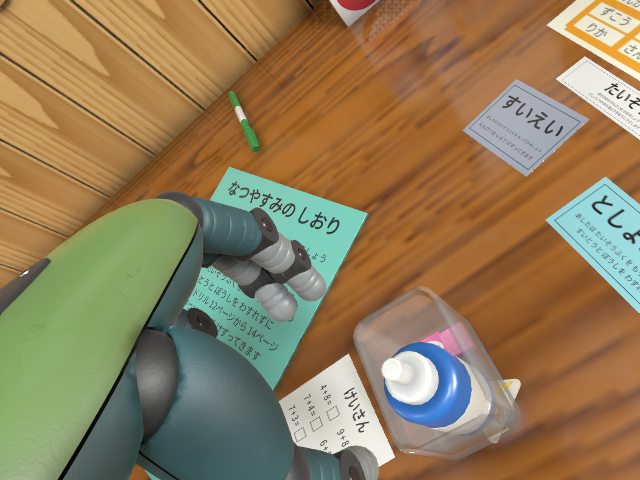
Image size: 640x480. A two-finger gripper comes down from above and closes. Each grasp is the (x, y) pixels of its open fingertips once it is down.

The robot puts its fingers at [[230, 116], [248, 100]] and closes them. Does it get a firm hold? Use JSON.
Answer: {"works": true}

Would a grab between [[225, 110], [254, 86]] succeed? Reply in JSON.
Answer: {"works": false, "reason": "off_balance"}

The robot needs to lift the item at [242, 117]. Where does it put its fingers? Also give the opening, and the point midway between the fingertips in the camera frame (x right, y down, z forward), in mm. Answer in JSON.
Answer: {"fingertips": [[236, 128], [253, 112]], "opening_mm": 30, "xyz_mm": [-94, -149, 594]}

